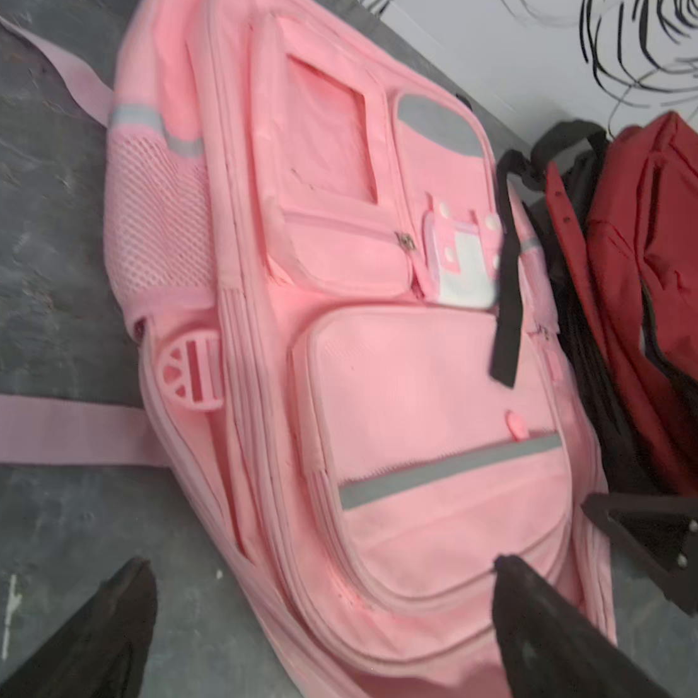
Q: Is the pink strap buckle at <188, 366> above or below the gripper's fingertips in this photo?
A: above
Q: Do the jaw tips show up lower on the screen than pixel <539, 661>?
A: nope
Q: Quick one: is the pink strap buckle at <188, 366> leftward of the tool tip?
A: yep
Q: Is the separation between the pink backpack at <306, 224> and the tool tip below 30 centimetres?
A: yep
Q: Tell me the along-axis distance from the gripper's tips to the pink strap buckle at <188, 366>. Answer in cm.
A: 9.0
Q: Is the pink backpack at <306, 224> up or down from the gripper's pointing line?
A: up
